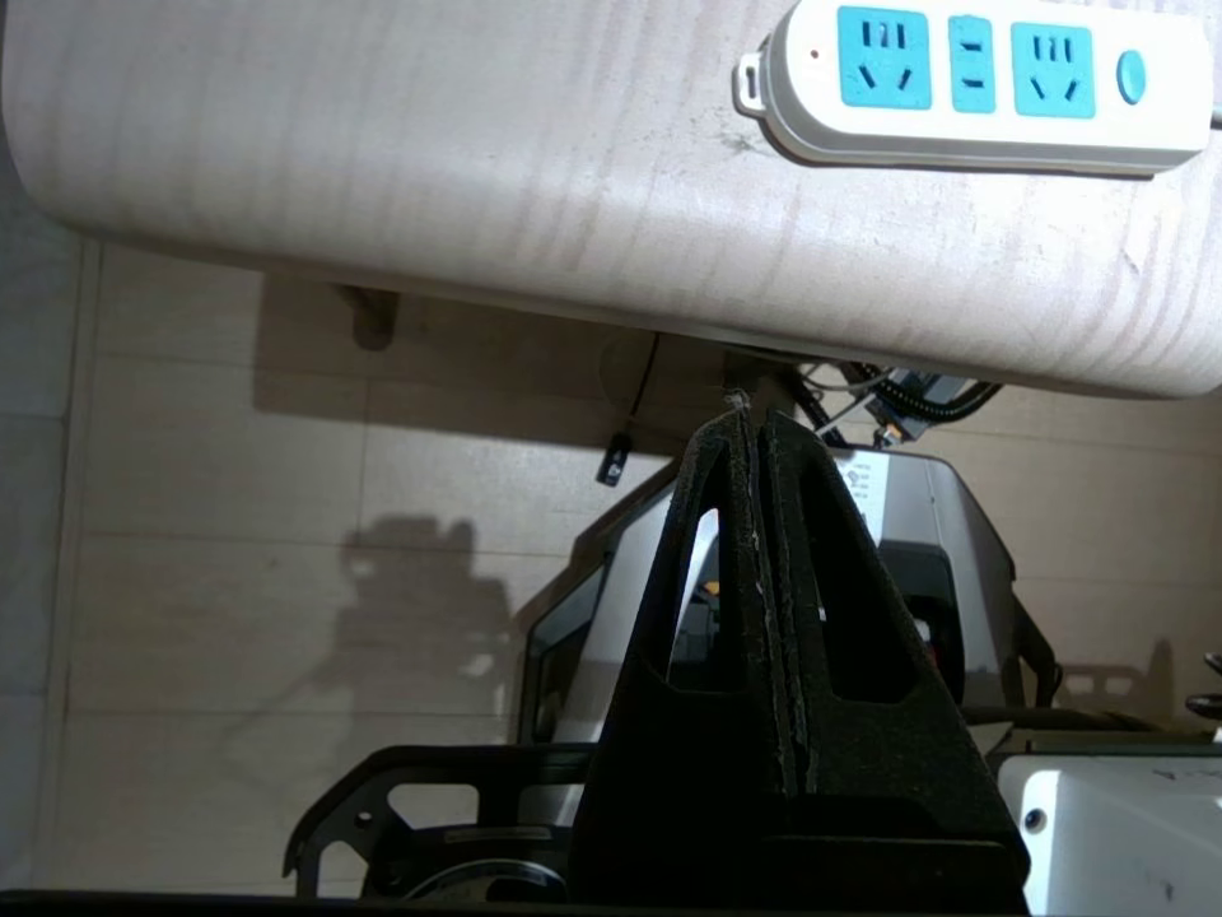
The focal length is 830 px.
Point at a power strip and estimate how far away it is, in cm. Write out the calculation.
Location: (970, 84)
Endpoints: (735, 74), (1212, 92)
Size in the image = sqrt((1212 - 735)^2 + (92 - 74)^2) = 477 px
Actual size ≈ 18.0 cm
Depth = focal length * actual size / size in the image = 830 * 18.0 / 477 = 31.3 cm
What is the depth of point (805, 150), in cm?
29.5
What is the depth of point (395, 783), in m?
0.333
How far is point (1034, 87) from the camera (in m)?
0.291
